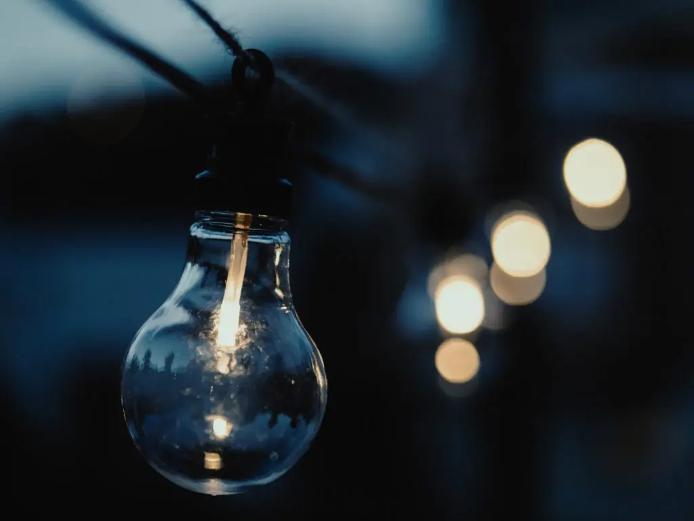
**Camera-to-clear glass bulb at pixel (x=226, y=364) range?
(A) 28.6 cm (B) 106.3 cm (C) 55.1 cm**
A

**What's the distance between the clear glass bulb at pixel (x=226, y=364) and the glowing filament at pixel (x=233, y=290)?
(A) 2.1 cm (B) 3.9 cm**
A

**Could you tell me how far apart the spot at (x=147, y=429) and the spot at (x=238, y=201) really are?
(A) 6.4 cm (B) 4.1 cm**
A

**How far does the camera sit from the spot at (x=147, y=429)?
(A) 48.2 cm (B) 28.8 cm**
B

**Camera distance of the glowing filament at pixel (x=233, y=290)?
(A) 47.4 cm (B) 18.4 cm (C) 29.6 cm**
C

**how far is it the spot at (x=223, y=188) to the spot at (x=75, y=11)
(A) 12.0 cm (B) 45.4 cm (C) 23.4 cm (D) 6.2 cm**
D

